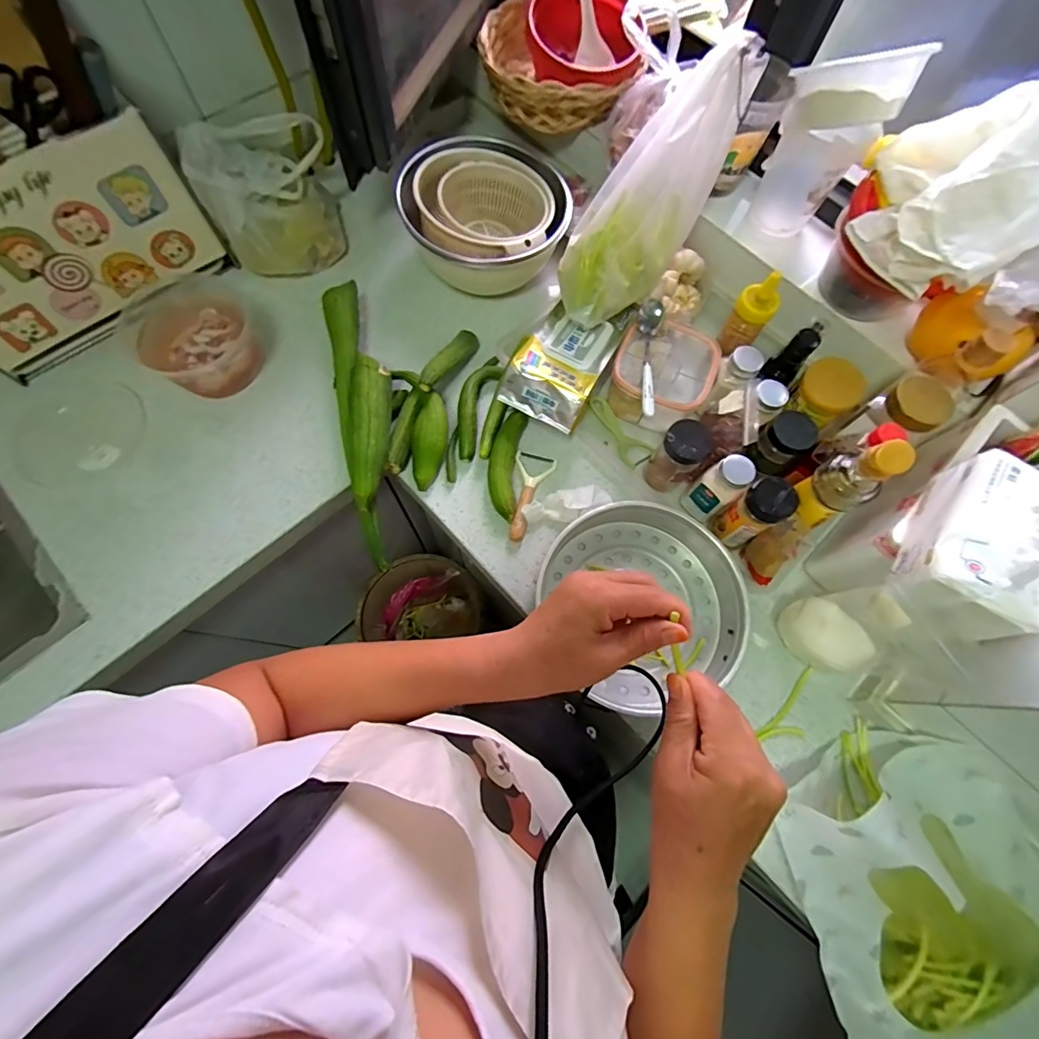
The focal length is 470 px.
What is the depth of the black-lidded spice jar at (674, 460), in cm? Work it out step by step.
Opposite edges: (701, 421), (657, 491)
Real size ~ 11.4 cm
Apparent size = sqrt((701 - 657)**2 + (491 - 421)**2) = 83 px
Distance from the camera = focal length * real size / apparent size = 470 * 11.4 / 83 = 64.6 cm
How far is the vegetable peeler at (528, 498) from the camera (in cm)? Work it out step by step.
Opposite edges: (520, 455), (511, 542)
Real size ~ 12.5 cm
Apparent size = sqrt((520 - 511)**2 + (542 - 455)**2) = 87 px
Distance from the camera = focal length * real size / apparent size = 470 * 12.5 / 87 = 67.5 cm
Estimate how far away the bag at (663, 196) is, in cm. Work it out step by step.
Opposite edges: (758, 37), (570, 319)
Real size ~ 43.4 cm
Apparent size = sqrt((758 - 570)**2 + (319 - 37)**2) = 339 px
Distance from the camera = focal length * real size / apparent size = 470 * 43.4 / 339 = 60.2 cm
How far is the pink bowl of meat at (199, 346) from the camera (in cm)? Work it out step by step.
Opposite edges: (135, 346), (263, 346)
Real size ~ 18.9 cm
Apparent size = 263 - 135 = 128 px
Distance from the camera = focal length * real size / apparent size = 470 * 18.9 / 128 = 69.4 cm
